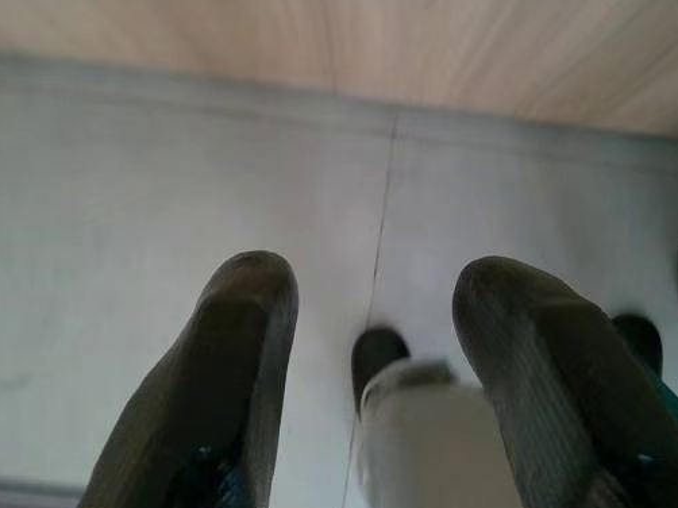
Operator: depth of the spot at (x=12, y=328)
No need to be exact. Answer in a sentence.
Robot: The spot at (x=12, y=328) sits about 64 centimetres away.
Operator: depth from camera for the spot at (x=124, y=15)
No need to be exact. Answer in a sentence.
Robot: Its depth is about 44 centimetres.
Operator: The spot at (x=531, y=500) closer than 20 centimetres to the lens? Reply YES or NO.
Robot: YES
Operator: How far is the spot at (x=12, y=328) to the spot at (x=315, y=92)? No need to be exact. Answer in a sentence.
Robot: That's roughly 45 centimetres.
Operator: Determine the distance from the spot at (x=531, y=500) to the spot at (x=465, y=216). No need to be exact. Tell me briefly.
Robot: roughly 55 centimetres
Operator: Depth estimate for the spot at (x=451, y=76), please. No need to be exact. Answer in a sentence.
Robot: The depth is 47 centimetres.
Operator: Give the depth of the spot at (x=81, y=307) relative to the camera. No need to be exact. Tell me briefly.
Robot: Somewhere near 64 centimetres.
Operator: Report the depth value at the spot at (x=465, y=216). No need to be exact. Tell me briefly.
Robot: 61 centimetres, roughly.
